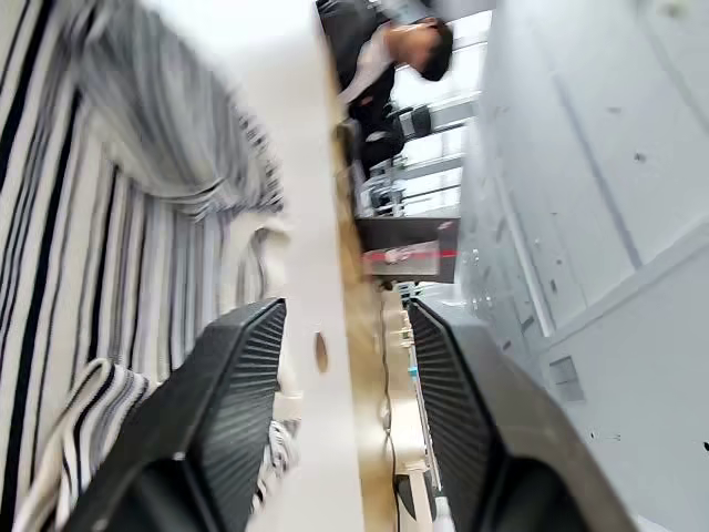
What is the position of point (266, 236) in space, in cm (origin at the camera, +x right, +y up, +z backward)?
(-6.0, 3.5, -23.4)

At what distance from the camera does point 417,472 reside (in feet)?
2.079

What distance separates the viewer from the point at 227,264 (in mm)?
191

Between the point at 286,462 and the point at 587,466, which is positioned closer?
the point at 587,466

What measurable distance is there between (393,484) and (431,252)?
471 mm

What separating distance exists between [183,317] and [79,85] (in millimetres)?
96

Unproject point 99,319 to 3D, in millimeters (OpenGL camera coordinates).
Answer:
(-86, -11, -114)

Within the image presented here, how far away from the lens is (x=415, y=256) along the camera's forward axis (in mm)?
767

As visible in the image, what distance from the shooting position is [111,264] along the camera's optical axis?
12.2cm

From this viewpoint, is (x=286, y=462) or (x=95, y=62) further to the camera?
(x=286, y=462)

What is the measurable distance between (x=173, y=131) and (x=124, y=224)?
0.172 ft

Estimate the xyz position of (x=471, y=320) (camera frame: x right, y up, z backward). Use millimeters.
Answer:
(27, -8, -76)

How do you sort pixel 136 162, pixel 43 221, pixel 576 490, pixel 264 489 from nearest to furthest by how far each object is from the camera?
pixel 576 490
pixel 43 221
pixel 136 162
pixel 264 489

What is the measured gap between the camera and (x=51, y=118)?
11.0cm

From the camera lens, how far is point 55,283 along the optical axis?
4.04 inches

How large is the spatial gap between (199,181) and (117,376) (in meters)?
0.100

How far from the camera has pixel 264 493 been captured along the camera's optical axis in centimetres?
19.3

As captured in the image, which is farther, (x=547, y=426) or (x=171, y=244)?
(x=171, y=244)

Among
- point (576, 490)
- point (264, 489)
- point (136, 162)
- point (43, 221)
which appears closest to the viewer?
point (576, 490)

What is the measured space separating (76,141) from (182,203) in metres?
0.049

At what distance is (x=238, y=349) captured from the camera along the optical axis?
70 millimetres

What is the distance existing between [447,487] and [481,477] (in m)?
0.019

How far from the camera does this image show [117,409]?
0.115m
